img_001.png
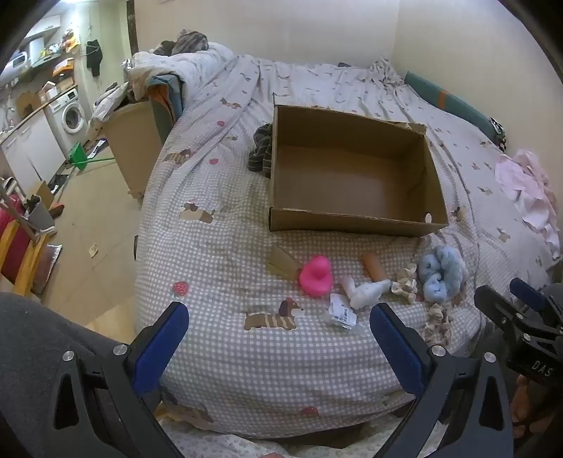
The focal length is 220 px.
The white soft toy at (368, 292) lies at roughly 9.9 inches from the camera.
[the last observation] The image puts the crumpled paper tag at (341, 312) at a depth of 9.8 inches.
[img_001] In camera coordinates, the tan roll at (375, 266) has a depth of 11.7 inches.
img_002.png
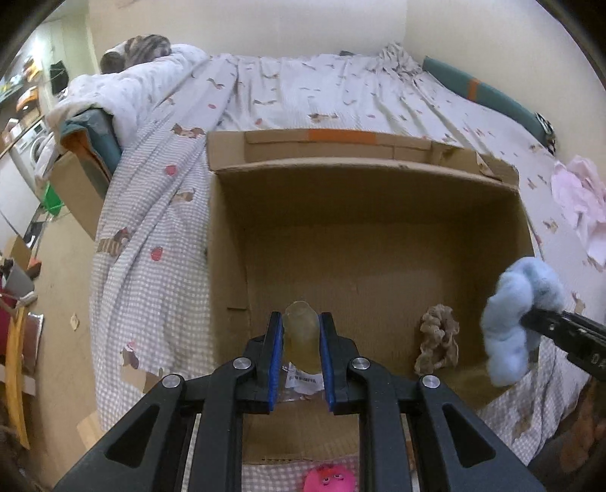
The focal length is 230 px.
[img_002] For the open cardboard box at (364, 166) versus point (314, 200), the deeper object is point (314, 200).
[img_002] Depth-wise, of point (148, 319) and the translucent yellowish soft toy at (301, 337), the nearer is the translucent yellowish soft toy at (301, 337).
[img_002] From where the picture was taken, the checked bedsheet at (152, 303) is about 9.3 inches away.
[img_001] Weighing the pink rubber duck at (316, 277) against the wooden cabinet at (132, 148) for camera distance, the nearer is the pink rubber duck.
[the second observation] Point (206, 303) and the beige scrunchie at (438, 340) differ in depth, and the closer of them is the beige scrunchie at (438, 340).
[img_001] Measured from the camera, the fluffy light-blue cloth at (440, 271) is 10.6 inches away.
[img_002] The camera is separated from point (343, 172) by 5.7 inches.
